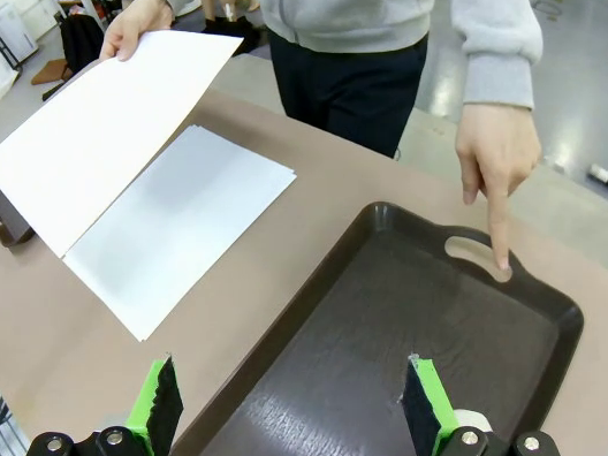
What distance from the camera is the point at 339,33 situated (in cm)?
61.0

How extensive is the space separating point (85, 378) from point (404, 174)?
0.489m

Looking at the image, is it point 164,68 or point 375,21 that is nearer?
point 164,68

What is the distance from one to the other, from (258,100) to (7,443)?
186.4cm

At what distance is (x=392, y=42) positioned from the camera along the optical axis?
62.0cm

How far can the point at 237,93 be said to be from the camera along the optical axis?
2.113m

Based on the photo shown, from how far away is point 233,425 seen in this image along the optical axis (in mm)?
386

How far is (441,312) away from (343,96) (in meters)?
0.463

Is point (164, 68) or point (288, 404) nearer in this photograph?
point (288, 404)

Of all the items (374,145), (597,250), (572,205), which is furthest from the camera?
(572,205)

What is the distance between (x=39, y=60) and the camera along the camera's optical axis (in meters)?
3.087

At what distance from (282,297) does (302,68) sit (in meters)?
0.466

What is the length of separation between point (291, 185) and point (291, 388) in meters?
0.269

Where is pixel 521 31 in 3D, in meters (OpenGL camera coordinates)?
(0.204, 0.186, -0.321)

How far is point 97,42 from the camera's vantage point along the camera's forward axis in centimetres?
251.0

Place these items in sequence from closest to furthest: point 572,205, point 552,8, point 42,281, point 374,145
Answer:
1. point 42,281
2. point 374,145
3. point 572,205
4. point 552,8

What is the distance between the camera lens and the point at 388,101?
2.395ft

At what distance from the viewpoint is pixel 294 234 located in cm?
51.2

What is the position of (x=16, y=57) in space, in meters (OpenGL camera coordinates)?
(-2.717, 1.680, -3.035)

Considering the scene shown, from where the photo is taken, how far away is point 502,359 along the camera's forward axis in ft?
1.259

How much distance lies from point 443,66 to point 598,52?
1223mm

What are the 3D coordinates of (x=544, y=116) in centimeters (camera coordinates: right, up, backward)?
(118.9, 55.9, -176.2)

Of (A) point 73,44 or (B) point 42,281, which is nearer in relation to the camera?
(B) point 42,281
